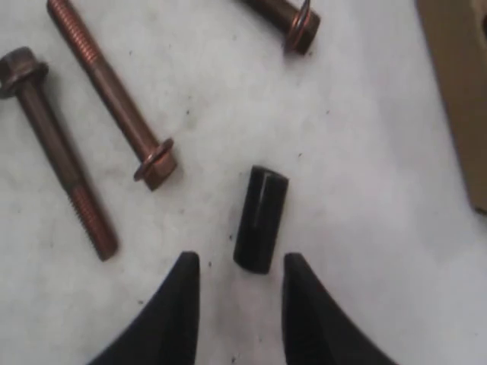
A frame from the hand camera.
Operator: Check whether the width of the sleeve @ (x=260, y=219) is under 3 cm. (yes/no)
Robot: Yes.
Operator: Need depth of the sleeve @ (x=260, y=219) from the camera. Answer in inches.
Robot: It's about 5.9 in away.
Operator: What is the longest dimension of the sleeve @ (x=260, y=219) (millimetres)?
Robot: Estimated 42 mm.
